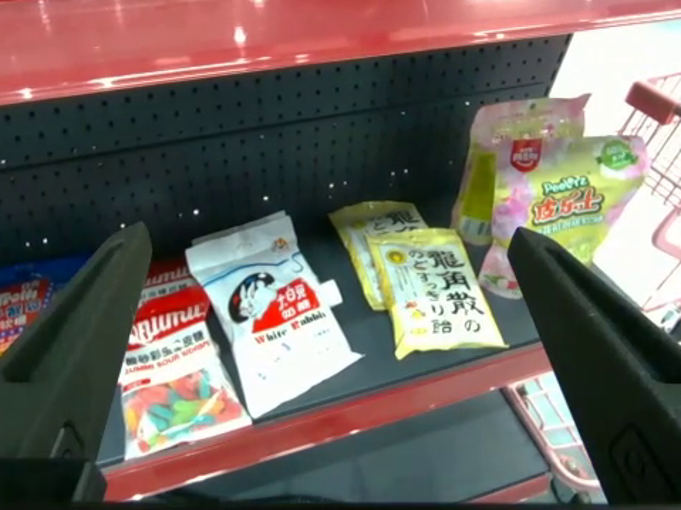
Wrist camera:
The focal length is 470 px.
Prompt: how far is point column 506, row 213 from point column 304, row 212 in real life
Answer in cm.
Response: They're about 27.7 cm apart.

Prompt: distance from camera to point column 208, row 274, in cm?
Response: Close to 55.2 cm.

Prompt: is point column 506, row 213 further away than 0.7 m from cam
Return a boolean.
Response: false

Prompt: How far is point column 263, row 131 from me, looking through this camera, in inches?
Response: 23.0 in, roughly.

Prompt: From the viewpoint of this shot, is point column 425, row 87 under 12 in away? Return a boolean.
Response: false

